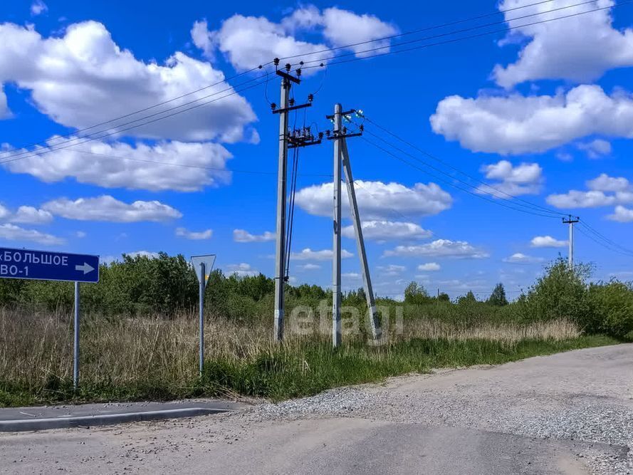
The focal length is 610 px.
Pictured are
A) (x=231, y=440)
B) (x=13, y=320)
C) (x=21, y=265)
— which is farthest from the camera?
(x=13, y=320)

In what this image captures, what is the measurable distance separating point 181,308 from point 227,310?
4.15 metres

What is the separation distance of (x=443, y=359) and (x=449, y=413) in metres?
9.15

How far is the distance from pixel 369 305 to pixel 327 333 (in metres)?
1.82

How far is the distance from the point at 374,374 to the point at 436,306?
29968mm

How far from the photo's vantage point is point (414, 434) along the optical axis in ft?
27.6

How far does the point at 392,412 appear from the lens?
33.7 feet

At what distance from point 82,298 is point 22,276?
21.5 m

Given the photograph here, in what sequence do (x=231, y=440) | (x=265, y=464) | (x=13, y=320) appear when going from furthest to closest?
(x=13, y=320) > (x=231, y=440) > (x=265, y=464)

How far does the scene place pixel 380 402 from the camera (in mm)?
11391

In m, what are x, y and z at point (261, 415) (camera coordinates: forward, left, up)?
(10.07, 0.89, -2.90)

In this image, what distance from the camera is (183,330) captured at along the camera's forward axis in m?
14.3

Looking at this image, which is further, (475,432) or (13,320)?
(13,320)

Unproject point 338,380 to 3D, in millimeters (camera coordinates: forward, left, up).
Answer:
(13875, -504, -3236)

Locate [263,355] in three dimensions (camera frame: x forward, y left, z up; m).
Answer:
(14.12, 1.21, -2.69)

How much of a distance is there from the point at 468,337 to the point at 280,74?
1255 cm

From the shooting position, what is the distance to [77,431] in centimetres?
849

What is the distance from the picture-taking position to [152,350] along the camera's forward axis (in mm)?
12471

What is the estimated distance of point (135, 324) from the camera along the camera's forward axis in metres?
14.5

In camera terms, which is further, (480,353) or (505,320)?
(505,320)

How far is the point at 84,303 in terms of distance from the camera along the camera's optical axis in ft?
99.7

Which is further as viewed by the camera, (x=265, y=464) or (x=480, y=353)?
(x=480, y=353)

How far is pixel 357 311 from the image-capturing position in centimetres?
2898
